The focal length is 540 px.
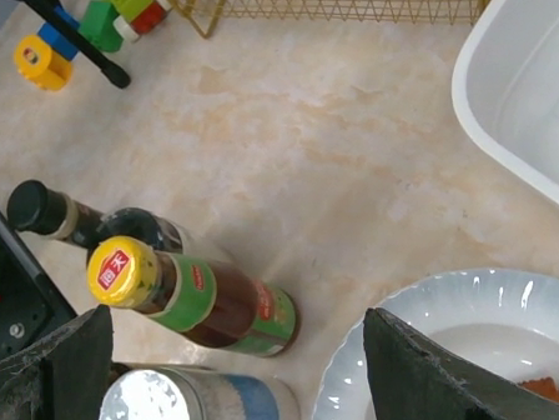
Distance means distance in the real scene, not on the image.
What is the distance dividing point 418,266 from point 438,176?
0.067 meters

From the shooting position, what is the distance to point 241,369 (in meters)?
0.406

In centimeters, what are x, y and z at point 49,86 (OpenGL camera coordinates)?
(-25.0, 13.3, -58.0)

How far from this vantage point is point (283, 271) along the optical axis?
418 mm

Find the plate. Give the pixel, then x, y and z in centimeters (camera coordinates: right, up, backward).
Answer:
(471, 299), at (11.5, -5.4, -32.7)

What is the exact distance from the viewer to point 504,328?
1.059 feet

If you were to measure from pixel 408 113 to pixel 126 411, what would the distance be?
0.293 metres

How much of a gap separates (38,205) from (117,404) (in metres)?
0.190

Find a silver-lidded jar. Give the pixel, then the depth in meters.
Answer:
(190, 413), 0.253 meters

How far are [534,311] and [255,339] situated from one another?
166 mm

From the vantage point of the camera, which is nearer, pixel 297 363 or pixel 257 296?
pixel 257 296

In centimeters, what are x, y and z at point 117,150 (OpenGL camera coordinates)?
(-15.8, 5.7, -52.3)

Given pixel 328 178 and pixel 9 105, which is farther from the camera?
pixel 9 105

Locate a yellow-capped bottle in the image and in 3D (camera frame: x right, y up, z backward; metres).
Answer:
(204, 299), at (-0.040, -0.047, -0.280)

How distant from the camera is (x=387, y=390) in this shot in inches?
4.89

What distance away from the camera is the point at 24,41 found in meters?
0.579

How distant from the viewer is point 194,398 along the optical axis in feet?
0.855

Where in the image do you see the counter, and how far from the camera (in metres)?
(310, 155), 0.442 metres

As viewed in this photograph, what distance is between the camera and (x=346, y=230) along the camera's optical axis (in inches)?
16.14

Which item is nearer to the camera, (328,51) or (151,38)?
(328,51)

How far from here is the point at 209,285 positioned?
0.284 metres
